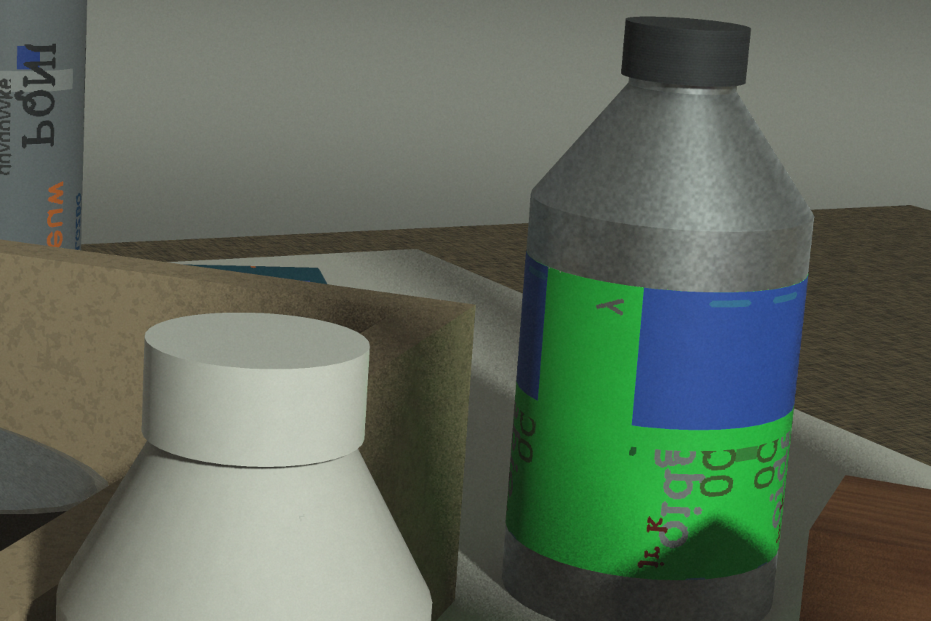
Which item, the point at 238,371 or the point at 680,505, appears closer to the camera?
the point at 238,371

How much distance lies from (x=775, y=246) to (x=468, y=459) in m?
0.17

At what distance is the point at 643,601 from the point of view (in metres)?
0.49

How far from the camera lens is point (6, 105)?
0.62 meters

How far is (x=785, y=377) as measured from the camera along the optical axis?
49.6 cm

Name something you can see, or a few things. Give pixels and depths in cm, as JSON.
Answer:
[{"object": "bottle", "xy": [658, 348], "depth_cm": 47.8}]

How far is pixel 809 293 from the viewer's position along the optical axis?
513.2 cm

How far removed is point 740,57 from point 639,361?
7.6cm

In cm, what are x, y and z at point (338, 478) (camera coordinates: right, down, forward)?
(-1.7, 2.2, 27.3)

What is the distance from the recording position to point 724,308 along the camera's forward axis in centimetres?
47.8

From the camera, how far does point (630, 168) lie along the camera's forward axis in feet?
1.58

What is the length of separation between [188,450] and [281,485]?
1.3cm

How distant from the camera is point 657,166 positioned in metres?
0.48

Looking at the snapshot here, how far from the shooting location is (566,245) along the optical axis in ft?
1.59

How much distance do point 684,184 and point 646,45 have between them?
0.04 m

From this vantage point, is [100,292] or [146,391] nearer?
[146,391]

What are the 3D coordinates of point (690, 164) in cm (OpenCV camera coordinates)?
(5.2, -3.4, 47.9)

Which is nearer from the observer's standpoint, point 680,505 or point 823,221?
point 680,505
